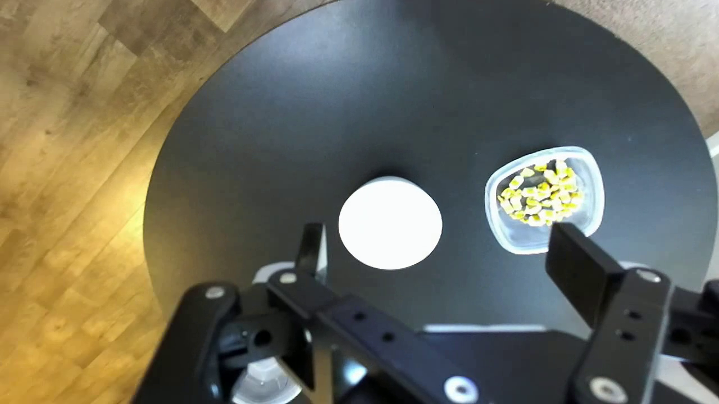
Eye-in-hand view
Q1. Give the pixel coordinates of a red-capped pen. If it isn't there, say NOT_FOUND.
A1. NOT_FOUND

Q2. is the surface at (113, 309) nearer to camera compared to the surface at (469, 192)
A2. no

Q3. Let me know whether the white bowl at (390, 224) is farther from the camera than 390 mm. If it isn't there, say NOT_FOUND.
A3. yes

Q4. Find a translucent bowl. Give the pixel, then the depth in mm. If it isn't there, say NOT_FOUND.
A4. (517, 238), 723 mm

